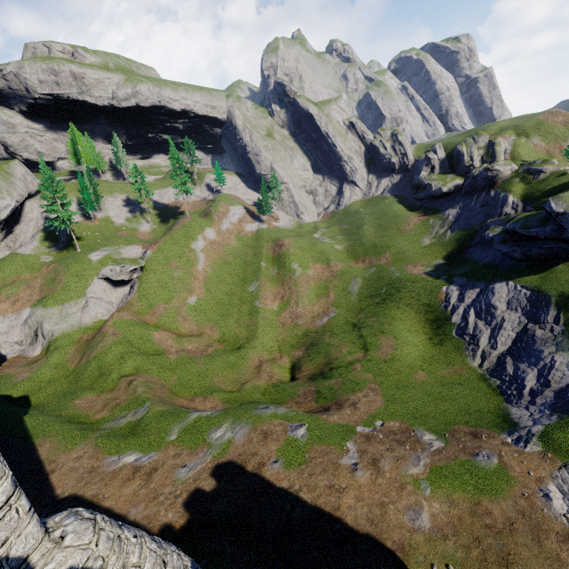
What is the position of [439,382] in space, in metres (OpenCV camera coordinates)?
(16.96, 10.74, 31.11)

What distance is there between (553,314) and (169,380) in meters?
44.2

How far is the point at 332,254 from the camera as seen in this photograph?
6012 cm

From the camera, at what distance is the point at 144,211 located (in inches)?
2783

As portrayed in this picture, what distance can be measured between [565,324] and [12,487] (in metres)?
41.8

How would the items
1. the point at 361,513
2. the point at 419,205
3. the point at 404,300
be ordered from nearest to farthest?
the point at 361,513 → the point at 404,300 → the point at 419,205

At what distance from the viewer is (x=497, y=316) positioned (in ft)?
112

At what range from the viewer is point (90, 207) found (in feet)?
200

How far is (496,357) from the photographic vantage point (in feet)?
104

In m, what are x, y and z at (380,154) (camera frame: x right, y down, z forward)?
(25.03, -33.79, 73.81)

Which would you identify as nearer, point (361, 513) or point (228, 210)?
point (361, 513)

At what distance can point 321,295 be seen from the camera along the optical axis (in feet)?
170

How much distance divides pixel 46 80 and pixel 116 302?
181ft

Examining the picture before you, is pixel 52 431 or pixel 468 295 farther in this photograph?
pixel 468 295

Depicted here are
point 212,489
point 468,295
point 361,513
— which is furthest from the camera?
point 468,295

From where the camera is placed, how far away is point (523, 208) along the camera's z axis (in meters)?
44.5

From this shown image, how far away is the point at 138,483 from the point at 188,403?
11.3m

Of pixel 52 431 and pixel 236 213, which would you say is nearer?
pixel 52 431

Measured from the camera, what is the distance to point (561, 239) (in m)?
33.4

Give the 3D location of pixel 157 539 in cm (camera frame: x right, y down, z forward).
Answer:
(-497, 1000, 1116)

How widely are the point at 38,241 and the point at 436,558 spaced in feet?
239

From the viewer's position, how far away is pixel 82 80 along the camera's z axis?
2552 inches

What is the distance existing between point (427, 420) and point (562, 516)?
34.7 feet
